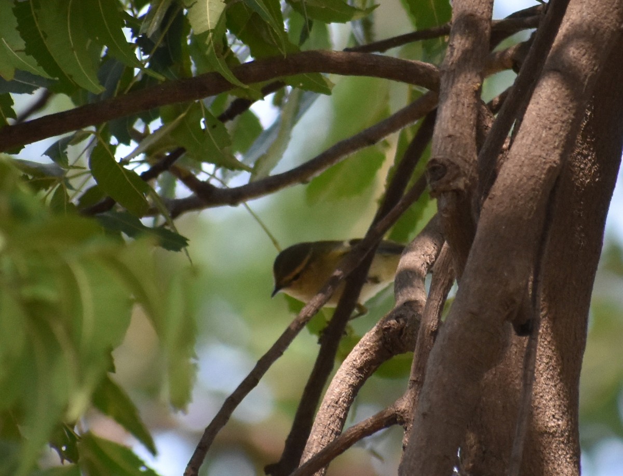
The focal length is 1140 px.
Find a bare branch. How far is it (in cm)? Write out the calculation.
Pixel: (305, 168)
Edge pixels: (172, 215), (436, 102)
Size in the image = √((436 − 172)² + (215 − 102)²) = 287 px
Actual size ≈ 22.6 cm
Depth = focal length × actual size / size in the image = 1140 × 22.6 / 287 = 89.8 cm
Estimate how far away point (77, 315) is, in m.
0.480
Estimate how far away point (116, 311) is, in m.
0.480
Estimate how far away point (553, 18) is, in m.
0.700
